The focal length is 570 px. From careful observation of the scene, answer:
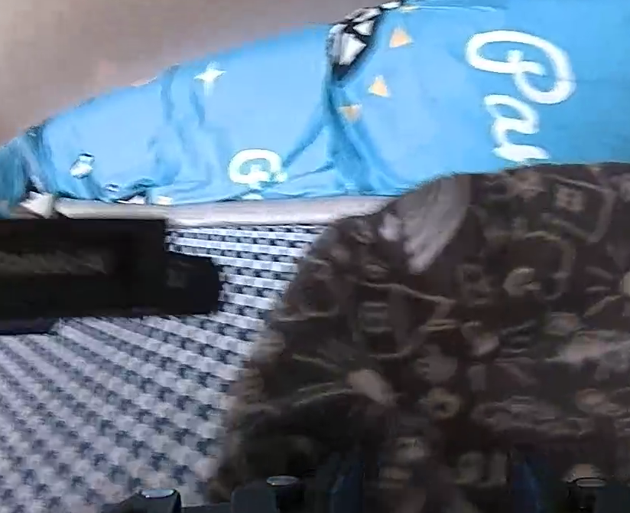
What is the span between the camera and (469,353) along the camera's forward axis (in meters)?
0.210

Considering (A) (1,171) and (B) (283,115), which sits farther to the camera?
(A) (1,171)

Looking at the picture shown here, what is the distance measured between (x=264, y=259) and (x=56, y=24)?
1193 mm

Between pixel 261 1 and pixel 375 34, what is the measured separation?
125.0 centimetres

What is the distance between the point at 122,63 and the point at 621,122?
1.348 metres

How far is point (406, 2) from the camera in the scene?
461mm

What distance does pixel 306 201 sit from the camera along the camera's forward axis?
0.535m

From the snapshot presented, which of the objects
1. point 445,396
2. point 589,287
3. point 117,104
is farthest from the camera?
point 117,104

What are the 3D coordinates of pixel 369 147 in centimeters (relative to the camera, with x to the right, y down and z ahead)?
(4.5, -9.3, 48.2)

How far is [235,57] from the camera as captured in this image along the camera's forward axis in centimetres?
59.0

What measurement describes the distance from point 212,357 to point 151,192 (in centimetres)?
38.2

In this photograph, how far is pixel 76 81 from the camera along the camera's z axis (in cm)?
134.1

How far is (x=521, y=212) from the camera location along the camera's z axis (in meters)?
0.244

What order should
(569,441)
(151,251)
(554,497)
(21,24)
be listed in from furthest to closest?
(21,24) → (569,441) → (151,251) → (554,497)

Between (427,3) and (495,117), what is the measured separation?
123mm

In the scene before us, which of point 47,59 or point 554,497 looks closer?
point 554,497

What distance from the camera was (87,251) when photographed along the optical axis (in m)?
0.104

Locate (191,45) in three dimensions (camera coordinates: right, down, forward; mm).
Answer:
(-359, -581, 1484)

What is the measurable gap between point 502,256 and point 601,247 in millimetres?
45

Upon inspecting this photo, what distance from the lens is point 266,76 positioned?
1.807 ft

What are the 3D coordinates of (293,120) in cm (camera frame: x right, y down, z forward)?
(-2.3, -12.9, 53.6)

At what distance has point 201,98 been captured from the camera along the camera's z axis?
2.041 ft

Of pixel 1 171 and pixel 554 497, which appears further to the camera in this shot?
pixel 1 171
